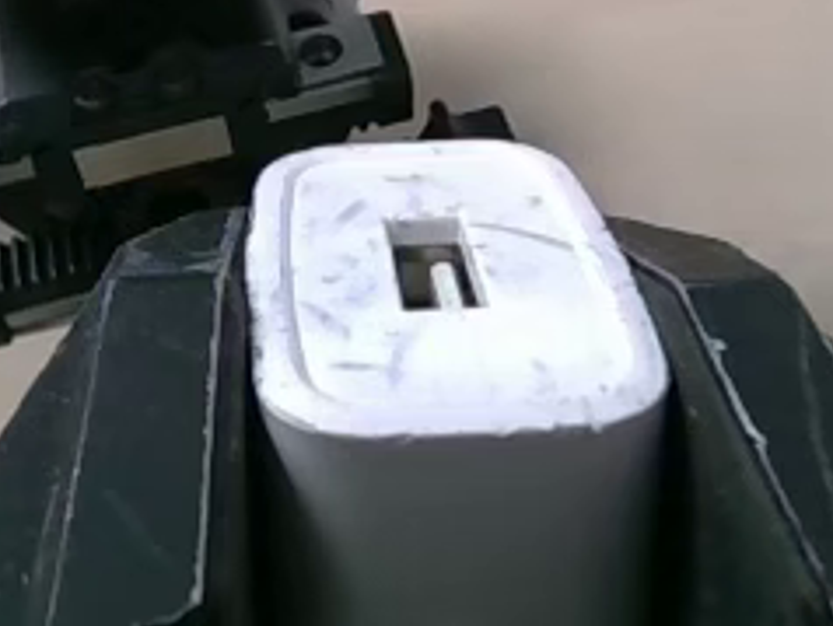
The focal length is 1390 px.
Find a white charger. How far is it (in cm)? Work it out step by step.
Position in the image: (442, 442)
Edge pixels: (271, 528), (652, 528)
Size in pixels = 652 − 271 = 381 px
Actual size ≈ 2.0 cm
Depth = focal length × actual size ÷ size in pixels = 1390 × 2.0 ÷ 381 = 7.3 cm
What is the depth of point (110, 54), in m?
0.162
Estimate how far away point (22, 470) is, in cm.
6.6
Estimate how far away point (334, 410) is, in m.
0.068
